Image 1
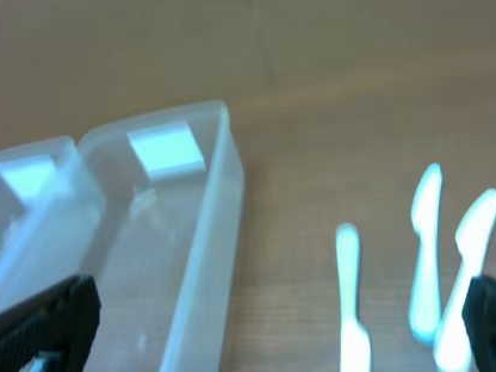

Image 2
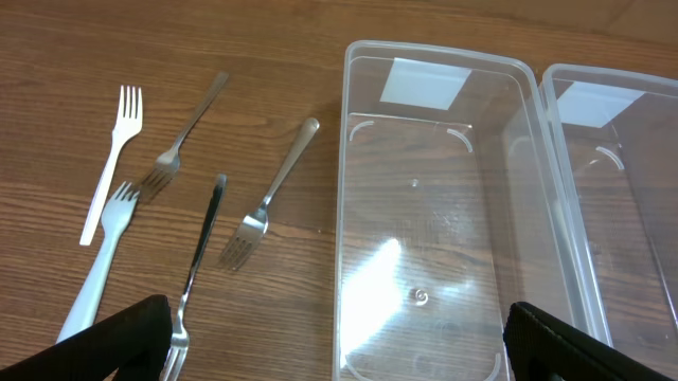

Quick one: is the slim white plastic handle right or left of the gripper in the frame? left
